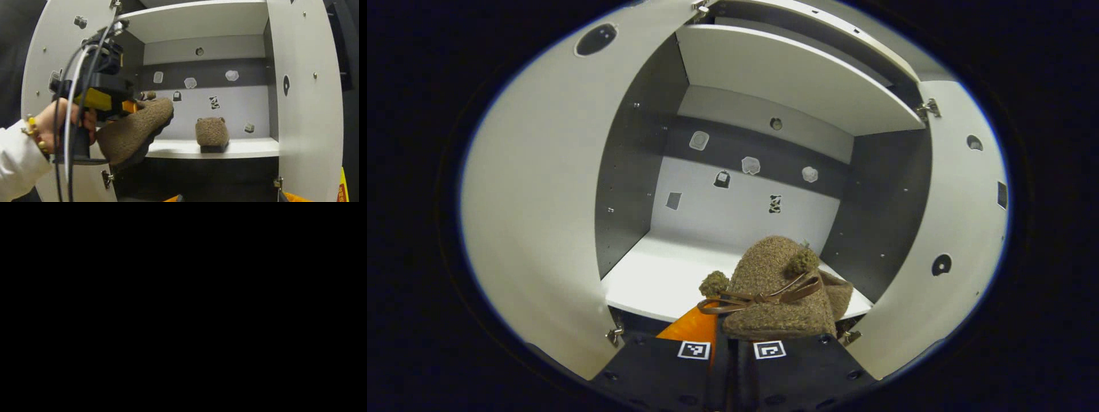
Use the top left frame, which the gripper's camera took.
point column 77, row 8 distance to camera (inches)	15.2
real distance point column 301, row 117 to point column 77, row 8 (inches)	21.4
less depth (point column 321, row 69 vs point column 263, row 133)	point column 321, row 69
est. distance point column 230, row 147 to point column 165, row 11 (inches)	18.7
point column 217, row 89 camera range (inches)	28.8
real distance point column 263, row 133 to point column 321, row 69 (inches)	21.7
